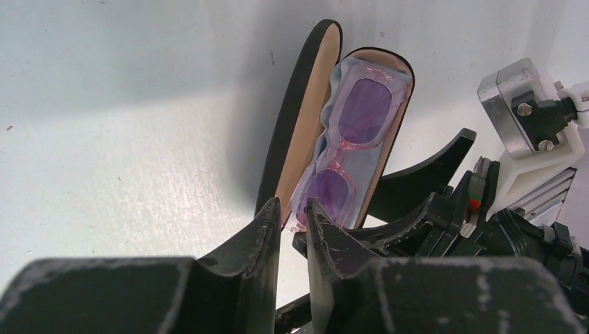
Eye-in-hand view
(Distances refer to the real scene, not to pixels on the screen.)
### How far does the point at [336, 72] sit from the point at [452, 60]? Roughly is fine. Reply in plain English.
Measured point to point, the point at [452, 60] and the point at [336, 72] are 16 cm apart.

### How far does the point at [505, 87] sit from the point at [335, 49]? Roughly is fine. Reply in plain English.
Measured point to point, the point at [335, 49] and the point at [505, 87] are 12 cm apart.

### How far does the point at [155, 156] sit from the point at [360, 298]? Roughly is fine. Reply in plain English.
Measured point to point, the point at [360, 298] and the point at [155, 156] are 18 cm apart.

